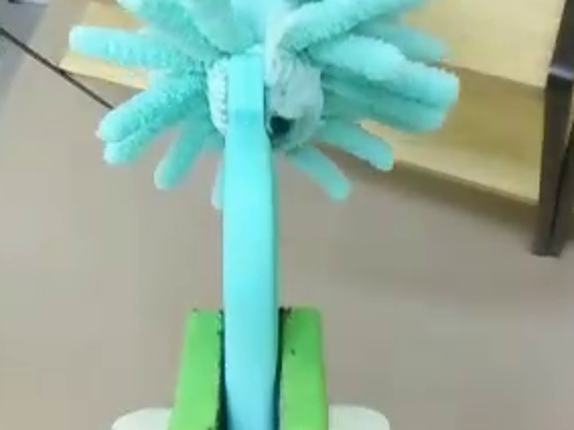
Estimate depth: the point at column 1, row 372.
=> 71.3cm.
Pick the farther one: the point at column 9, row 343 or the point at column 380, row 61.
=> The point at column 9, row 343.
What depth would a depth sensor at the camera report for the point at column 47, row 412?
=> 68.6cm.
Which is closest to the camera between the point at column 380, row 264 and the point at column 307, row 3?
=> The point at column 307, row 3.
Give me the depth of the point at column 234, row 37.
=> 14.5cm.
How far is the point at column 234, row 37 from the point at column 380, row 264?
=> 49.5cm.
